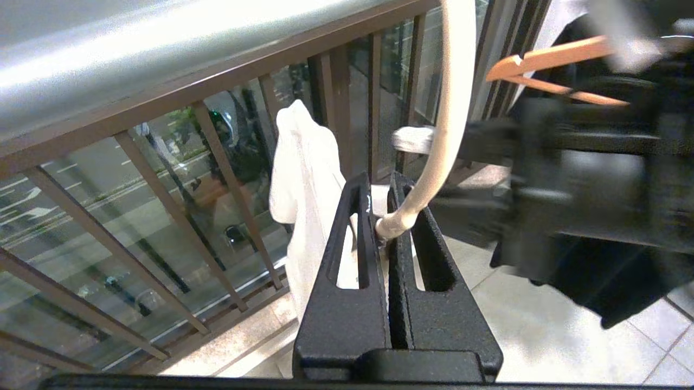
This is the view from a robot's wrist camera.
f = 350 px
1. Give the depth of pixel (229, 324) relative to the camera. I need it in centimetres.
Roughly 108.8 centimetres
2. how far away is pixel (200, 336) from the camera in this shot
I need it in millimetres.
Roughly 1061 millimetres
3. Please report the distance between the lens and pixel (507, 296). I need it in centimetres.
Roughly 134.1 centimetres
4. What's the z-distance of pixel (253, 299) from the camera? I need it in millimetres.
Roughly 1113 millimetres
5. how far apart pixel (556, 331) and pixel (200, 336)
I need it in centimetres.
Roughly 119.9 centimetres
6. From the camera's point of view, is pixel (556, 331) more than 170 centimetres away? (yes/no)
No
